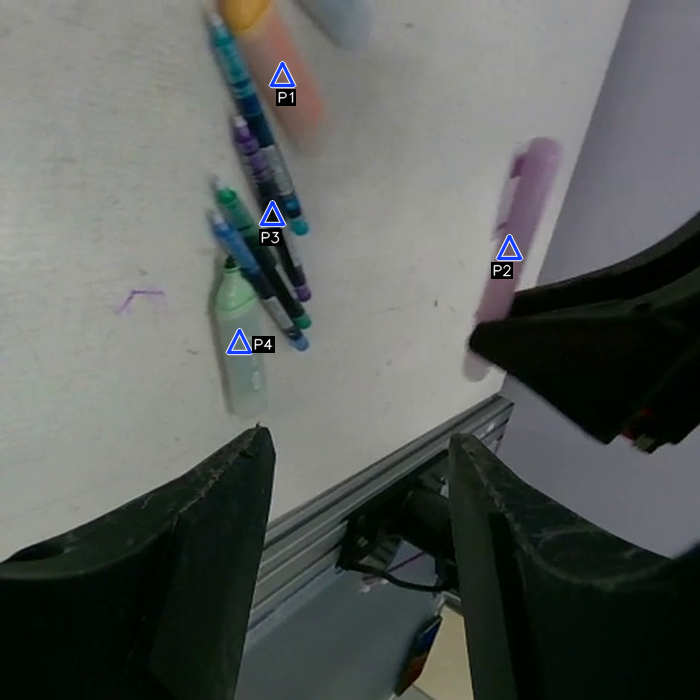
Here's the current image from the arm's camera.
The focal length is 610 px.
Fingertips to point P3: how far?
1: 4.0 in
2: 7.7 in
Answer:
2
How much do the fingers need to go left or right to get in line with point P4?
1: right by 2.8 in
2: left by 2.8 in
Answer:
2
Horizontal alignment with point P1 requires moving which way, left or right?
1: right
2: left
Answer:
2
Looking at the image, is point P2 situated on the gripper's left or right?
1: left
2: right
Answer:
2
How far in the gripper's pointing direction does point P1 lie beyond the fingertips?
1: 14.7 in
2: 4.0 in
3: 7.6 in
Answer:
3
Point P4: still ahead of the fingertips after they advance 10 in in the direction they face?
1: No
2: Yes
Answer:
1
